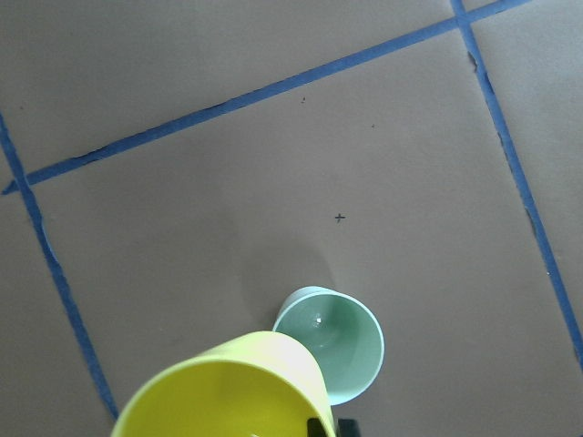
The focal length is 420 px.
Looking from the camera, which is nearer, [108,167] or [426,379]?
[108,167]

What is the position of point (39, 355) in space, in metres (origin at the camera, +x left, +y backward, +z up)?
(0.208, -0.345, -0.114)

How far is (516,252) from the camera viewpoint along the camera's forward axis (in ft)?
1.24

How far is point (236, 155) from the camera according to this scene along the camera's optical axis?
14.06 inches

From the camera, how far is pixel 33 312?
0.34m

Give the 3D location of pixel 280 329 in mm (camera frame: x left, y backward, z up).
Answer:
(11, -356, -95)

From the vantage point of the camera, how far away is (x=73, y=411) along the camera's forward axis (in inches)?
13.66

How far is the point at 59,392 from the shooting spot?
34.6 cm

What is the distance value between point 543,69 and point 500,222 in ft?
0.47

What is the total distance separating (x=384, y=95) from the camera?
1.205 feet

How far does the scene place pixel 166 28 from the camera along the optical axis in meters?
0.35

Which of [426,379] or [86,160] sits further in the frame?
[426,379]

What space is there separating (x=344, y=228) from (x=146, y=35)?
0.23 m

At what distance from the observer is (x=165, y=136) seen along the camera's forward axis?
0.35m

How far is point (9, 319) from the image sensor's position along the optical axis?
1.124 feet

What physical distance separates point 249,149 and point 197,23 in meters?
0.12

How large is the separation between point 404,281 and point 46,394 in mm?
315

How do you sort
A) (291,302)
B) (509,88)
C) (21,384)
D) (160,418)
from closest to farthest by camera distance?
1. (160,418)
2. (291,302)
3. (21,384)
4. (509,88)

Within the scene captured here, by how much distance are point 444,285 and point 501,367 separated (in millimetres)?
92

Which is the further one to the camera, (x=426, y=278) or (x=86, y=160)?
(x=426, y=278)

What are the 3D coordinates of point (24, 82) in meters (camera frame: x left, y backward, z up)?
(0.220, -0.343, 0.110)

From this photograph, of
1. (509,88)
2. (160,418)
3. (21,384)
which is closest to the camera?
(160,418)

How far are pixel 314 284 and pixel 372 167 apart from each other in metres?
0.11
